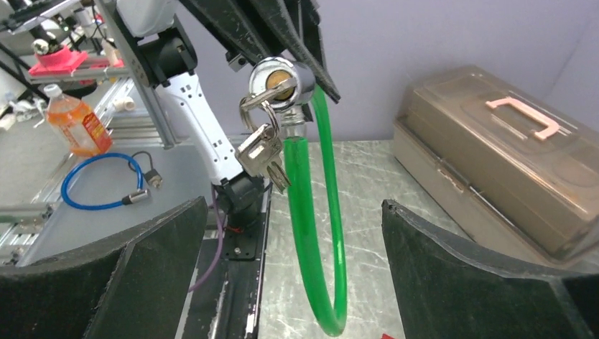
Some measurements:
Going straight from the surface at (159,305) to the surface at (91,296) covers 0.04m.
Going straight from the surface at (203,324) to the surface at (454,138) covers 0.56m.
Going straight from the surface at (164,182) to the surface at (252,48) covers 0.69m.
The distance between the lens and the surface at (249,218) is 0.65m.
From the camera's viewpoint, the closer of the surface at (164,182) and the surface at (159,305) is the surface at (159,305).
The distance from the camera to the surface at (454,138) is 0.58m.
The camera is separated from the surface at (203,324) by 0.53m.
